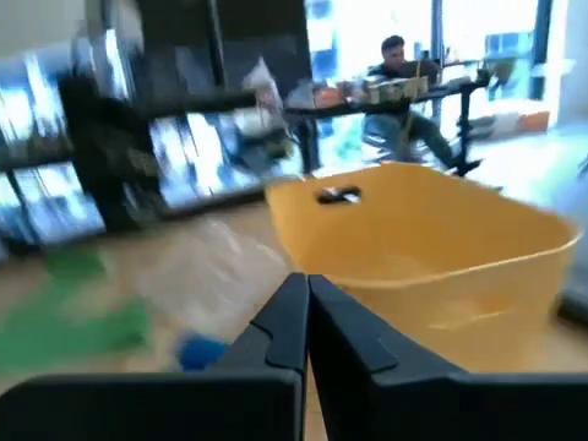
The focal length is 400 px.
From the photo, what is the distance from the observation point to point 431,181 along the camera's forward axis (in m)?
0.46

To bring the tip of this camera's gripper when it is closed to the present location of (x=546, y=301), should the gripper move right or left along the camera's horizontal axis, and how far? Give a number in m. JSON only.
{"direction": "right", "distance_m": 0.176}

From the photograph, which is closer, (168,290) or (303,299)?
(303,299)

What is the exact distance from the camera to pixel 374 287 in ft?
0.83

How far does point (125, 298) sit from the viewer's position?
48.8cm

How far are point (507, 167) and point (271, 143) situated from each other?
2.01 metres

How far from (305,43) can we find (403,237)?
3396mm

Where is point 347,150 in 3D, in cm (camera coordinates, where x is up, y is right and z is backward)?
(63.9, 47.8, -363.6)

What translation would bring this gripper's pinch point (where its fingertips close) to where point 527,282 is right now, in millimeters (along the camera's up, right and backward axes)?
(-23, 153, -165)

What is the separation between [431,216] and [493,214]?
95 mm

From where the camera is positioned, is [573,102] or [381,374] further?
[573,102]

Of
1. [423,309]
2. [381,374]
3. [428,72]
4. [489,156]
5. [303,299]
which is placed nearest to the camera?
[381,374]

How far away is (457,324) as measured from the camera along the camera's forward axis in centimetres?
27.6

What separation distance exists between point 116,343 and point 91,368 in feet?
0.12

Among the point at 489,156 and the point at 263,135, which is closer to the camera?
the point at 263,135

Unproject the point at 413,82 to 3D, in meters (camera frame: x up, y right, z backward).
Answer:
(0.859, 0.740, -2.512)

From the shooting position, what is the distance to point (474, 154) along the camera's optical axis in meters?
3.71

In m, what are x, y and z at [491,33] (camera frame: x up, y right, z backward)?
(1.788, 1.886, -3.882)

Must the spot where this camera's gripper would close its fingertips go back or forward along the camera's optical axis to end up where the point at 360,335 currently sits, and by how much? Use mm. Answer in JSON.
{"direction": "back", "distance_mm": 39}

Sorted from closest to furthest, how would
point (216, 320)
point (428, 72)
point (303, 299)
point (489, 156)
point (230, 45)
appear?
point (303, 299) < point (216, 320) < point (428, 72) < point (230, 45) < point (489, 156)

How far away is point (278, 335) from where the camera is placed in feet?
0.23

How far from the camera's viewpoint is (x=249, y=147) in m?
3.24

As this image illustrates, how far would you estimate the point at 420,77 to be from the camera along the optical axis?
2553 mm

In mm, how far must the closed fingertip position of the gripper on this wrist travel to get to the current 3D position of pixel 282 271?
398

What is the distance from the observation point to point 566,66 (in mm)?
3925

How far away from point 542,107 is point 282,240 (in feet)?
14.88

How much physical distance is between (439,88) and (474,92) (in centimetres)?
34.3
